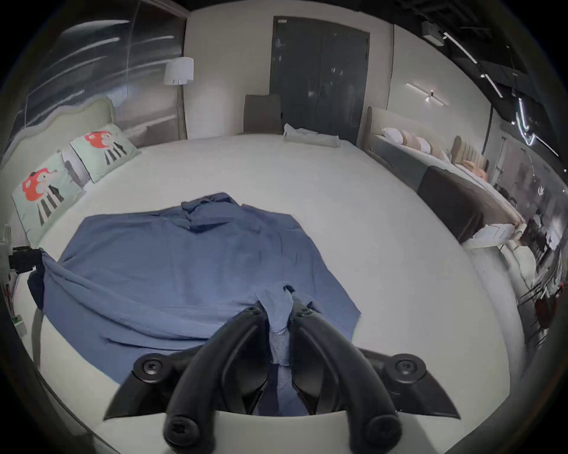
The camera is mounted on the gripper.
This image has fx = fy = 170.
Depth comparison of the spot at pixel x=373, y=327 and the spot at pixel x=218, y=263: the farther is the spot at pixel x=218, y=263.
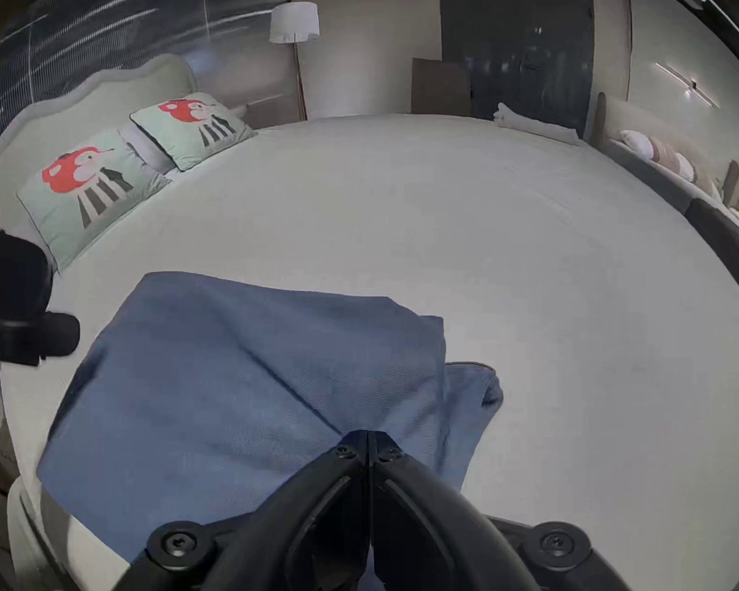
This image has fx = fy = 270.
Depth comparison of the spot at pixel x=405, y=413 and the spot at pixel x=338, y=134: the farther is the spot at pixel x=338, y=134.
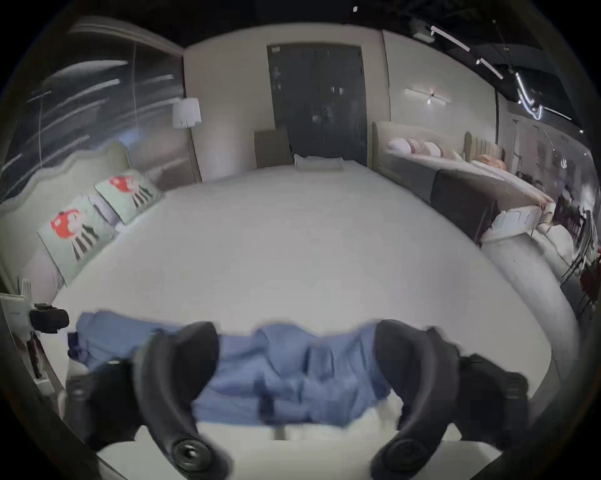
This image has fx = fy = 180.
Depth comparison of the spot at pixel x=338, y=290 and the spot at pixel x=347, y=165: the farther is the spot at pixel x=347, y=165.
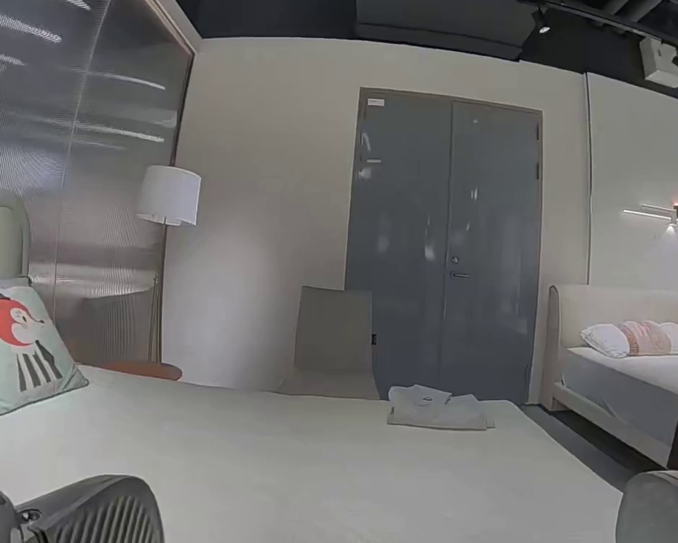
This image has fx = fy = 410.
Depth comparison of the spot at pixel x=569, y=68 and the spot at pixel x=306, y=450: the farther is the spot at pixel x=569, y=68.
